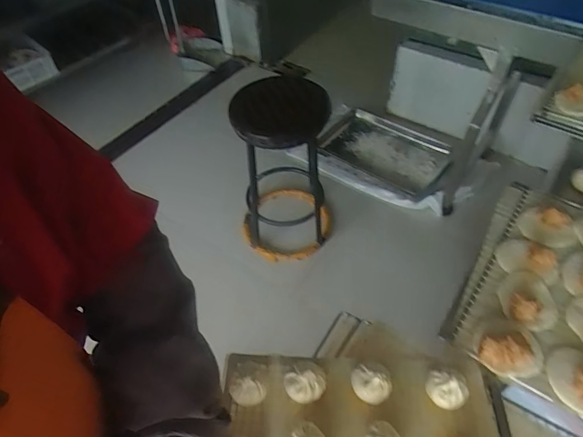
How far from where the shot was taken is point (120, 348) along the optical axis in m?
0.347

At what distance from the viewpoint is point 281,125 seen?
1440 mm

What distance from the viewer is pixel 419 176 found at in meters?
1.965

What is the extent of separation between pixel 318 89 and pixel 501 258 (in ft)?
3.087

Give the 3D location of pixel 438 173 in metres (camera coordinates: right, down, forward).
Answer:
(0.676, -0.207, 1.898)

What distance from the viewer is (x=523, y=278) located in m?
0.684

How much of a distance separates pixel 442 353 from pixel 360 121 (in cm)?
181.4

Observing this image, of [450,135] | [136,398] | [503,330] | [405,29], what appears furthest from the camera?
[450,135]

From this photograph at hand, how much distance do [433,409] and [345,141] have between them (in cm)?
173.2

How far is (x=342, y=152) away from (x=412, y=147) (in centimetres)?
35.5

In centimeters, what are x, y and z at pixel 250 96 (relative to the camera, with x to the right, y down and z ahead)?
(-14.0, -41.8, 140.8)

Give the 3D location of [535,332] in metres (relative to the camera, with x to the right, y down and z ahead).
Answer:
(0.376, 0.176, 0.635)

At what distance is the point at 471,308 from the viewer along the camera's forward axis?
2.193 feet

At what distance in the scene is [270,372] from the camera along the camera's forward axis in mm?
623

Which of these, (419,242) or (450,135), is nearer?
(419,242)

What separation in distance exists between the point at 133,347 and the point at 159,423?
0.065m

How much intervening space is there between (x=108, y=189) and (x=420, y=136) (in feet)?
6.638

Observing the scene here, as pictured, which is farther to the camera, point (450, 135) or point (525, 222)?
point (450, 135)

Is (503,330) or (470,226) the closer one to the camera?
(503,330)

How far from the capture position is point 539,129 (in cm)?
171.4

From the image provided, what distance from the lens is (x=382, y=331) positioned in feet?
2.159

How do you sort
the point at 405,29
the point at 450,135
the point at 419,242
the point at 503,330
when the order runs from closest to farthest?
1. the point at 503,330
2. the point at 405,29
3. the point at 419,242
4. the point at 450,135

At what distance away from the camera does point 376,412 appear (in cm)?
56.5
